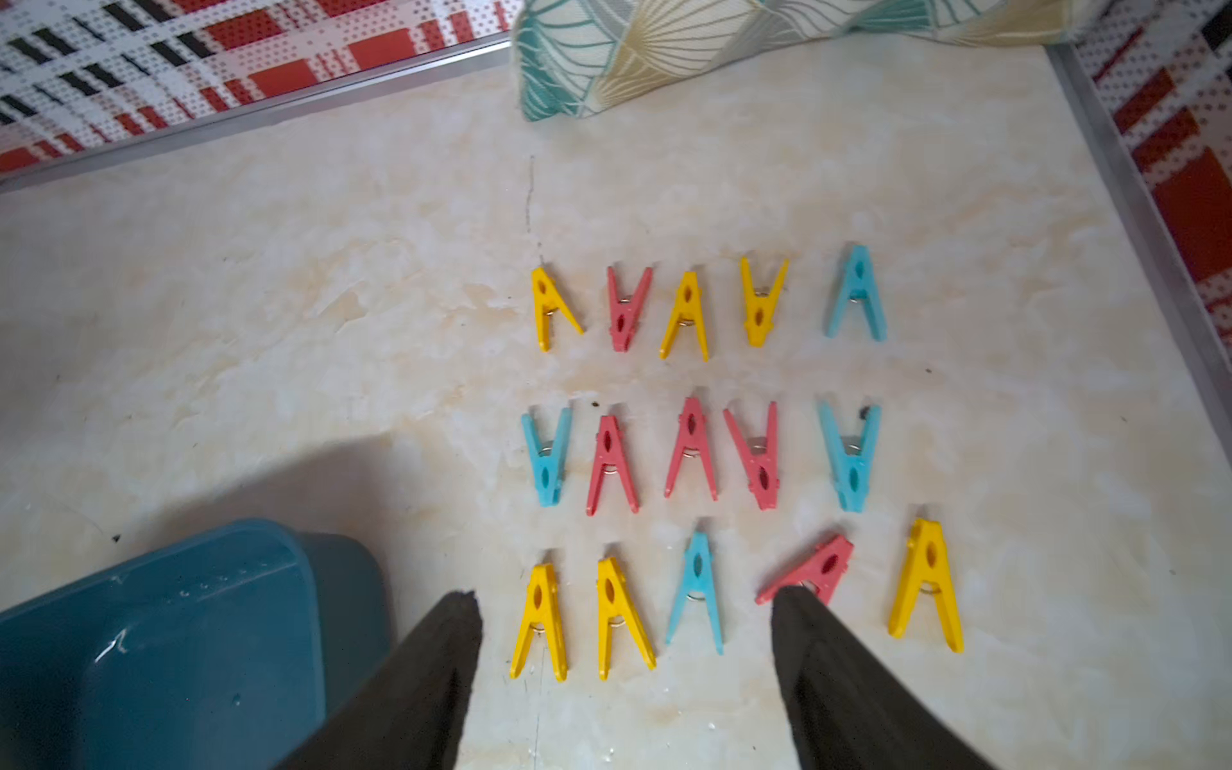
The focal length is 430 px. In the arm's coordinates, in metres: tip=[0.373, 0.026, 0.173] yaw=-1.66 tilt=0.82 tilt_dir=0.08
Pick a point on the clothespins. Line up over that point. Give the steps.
Clothespins: at (690, 436)
Spot straight below the gripper: (670, 577)
Offset right in the image ≈ 0.015 m
Offset up in the image ≈ 0.072 m
Image right, in the arm's axes = (cos(yaw), sin(yaw)) = (cos(-1.66), sin(-1.66)) = (-0.089, -0.996)
Image up, in the arm's axes = (-sin(yaw), cos(yaw)) = (0.996, -0.089)
Move = offset right × image right + offset up × image up = 0.015 × (-0.089, -0.996) + 0.072 × (0.996, -0.089) = (0.070, -0.021) m
New position = tip + move = (0.373, 0.026) + (0.070, -0.021) = (0.443, 0.005) m
Length of the move = √(0.070² + (-0.021)²) = 0.073 m
Already lined up (within 0.02 m)? 0.073 ≥ 0.02, so no
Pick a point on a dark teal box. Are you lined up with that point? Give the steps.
Dark teal box: at (166, 640)
Spot straight below the gripper: (670, 577)
Offset right in the image ≈ -0.338 m
Offset up in the image ≈ -0.044 m
Image right, in the arm's axes = (cos(yaw), sin(yaw)) = (cos(-1.66), sin(-1.66)) = (-0.089, -0.996)
Image up, in the arm's axes = (-sin(yaw), cos(yaw)) = (0.996, -0.089)
Move = offset right × image right + offset up × image up = -0.338 × (-0.089, -0.996) + (-0.044) × (0.996, -0.089) = (-0.014, 0.341) m
New position = tip + move = (0.373, 0.026) + (-0.014, 0.341) = (0.359, 0.367) m
Length of the move = √((-0.014)² + 0.341²) = 0.341 m
Lined up (within 0.02 m)? 0.341 ≥ 0.02, so no
